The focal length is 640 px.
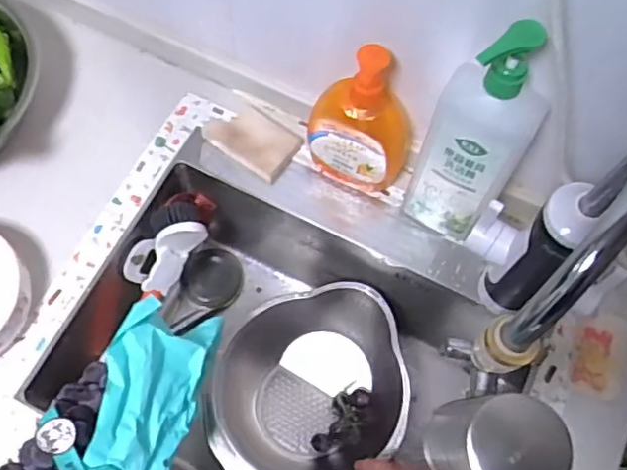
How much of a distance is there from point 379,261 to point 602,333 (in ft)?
0.79

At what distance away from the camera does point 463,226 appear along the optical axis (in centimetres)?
66.1

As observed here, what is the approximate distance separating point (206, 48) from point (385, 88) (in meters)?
0.27

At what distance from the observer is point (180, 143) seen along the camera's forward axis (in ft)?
2.43

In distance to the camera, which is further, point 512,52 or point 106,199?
point 106,199

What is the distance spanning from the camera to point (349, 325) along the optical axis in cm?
79.2

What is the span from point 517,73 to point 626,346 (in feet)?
0.99

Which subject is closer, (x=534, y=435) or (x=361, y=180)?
(x=534, y=435)

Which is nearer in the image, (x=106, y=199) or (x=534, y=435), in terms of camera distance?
(x=534, y=435)

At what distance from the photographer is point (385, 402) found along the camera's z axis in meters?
0.75

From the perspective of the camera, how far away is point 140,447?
0.53m

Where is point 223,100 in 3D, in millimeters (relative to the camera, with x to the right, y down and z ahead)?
(-106, -158, 758)

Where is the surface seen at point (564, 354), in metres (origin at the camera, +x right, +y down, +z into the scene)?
(0.255, 0.122, 0.657)

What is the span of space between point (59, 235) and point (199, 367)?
23.7cm

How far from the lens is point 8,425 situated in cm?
62.6

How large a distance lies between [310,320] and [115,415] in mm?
304

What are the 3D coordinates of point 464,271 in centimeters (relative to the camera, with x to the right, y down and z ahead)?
(16.0, 3.9, 68.7)

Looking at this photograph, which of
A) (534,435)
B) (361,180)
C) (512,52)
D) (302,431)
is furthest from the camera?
(302,431)

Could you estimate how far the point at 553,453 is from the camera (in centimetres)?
33.5

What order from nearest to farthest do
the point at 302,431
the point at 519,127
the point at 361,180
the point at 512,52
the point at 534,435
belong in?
the point at 534,435
the point at 512,52
the point at 519,127
the point at 361,180
the point at 302,431

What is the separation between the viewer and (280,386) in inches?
32.36

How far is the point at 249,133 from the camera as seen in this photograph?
0.72 metres

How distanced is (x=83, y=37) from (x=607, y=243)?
688 mm
